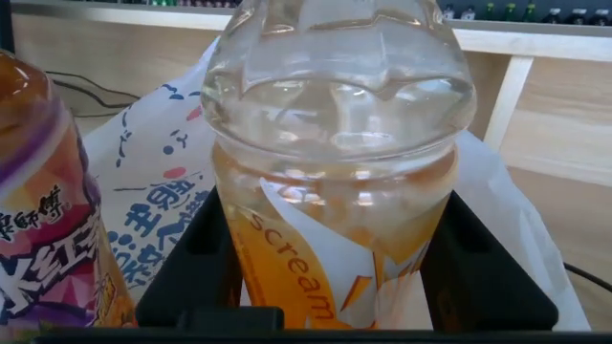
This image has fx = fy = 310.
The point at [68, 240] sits 0.12 m from the camera.
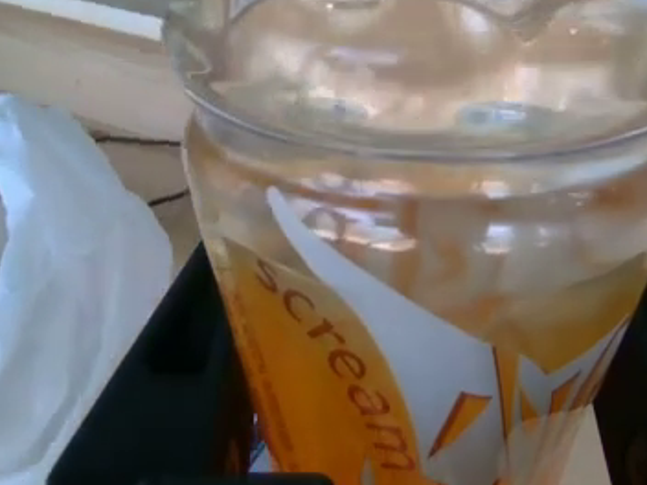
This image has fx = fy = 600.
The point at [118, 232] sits 0.30 m from the camera.
